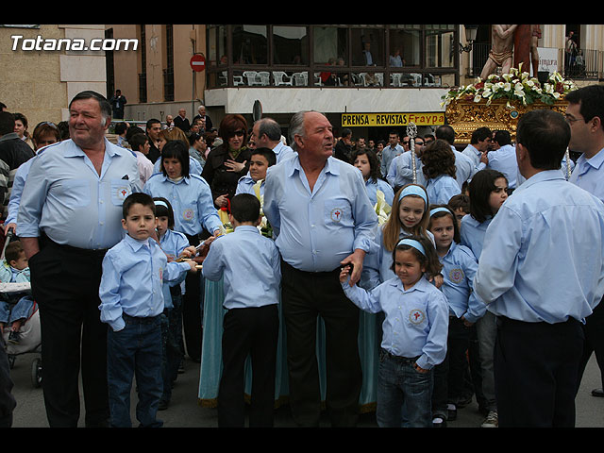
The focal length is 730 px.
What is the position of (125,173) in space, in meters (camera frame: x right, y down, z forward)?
(-1.20, -0.36, 5.00)

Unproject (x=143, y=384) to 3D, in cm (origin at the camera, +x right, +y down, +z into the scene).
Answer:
(-108, 108, 497)

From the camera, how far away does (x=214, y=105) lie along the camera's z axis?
85.9 feet

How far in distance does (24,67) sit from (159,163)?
405 inches

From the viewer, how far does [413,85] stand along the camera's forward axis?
28.6 meters

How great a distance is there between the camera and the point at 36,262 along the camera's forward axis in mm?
4777

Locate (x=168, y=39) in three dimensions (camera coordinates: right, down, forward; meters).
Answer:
(-5.42, -7.60, 29.66)

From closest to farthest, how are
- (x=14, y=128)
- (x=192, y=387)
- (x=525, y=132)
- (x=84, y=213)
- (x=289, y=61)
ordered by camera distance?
(x=525, y=132), (x=84, y=213), (x=192, y=387), (x=14, y=128), (x=289, y=61)

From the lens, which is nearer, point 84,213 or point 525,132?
point 525,132

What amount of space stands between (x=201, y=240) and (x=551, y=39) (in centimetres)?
2824

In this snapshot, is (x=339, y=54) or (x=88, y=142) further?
(x=339, y=54)

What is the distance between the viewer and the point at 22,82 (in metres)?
15.7

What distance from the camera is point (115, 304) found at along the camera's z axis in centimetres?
471

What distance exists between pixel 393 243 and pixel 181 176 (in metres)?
2.31

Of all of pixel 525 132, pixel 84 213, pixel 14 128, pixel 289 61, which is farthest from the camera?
pixel 289 61

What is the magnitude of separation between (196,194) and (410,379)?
281cm

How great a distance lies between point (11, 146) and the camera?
8.67 meters

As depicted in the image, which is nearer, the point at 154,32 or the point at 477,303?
the point at 477,303

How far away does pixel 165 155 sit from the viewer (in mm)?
6508

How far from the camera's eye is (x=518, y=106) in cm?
1183

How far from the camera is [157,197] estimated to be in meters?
6.27

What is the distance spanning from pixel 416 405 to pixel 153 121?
25.6ft

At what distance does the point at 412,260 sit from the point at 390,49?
25.7 m
